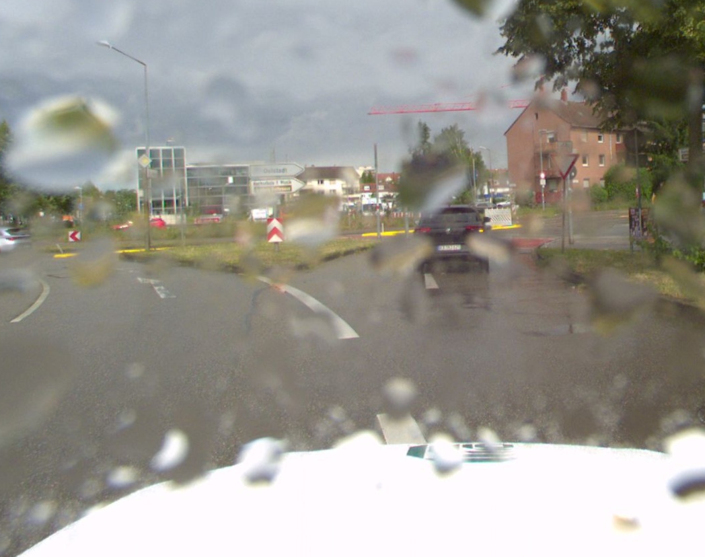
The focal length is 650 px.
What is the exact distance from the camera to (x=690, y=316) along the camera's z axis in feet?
26.7

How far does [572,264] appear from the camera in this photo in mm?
13429

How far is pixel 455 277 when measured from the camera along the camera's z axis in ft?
46.5

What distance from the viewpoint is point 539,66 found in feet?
43.3

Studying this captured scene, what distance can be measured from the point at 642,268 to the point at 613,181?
6175 centimetres

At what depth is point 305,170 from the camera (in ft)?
70.1

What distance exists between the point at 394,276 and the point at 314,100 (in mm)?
8754

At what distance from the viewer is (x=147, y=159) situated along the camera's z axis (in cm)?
2687

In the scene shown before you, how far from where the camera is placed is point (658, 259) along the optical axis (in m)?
12.1

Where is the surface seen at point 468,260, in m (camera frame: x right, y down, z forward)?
(2.65, -0.41, 14.22)

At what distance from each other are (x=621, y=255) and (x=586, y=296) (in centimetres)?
632

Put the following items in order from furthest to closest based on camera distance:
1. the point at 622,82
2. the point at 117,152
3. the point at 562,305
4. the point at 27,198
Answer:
the point at 27,198 > the point at 117,152 > the point at 622,82 > the point at 562,305

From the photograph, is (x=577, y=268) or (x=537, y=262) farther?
(x=537, y=262)

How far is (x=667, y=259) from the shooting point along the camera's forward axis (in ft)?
38.9

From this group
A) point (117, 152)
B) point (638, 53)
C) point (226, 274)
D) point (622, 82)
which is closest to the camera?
point (638, 53)

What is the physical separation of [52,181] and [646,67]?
272 ft

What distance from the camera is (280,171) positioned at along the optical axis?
21.3 m

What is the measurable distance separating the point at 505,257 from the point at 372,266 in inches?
171

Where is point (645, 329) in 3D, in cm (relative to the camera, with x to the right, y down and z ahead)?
(338, 60, 715)

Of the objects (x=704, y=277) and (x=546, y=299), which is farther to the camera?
(x=704, y=277)

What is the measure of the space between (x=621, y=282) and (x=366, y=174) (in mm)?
12008

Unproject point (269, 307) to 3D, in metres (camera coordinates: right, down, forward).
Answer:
(-1.21, 0.42, 10.79)

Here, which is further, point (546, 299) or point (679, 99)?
point (679, 99)
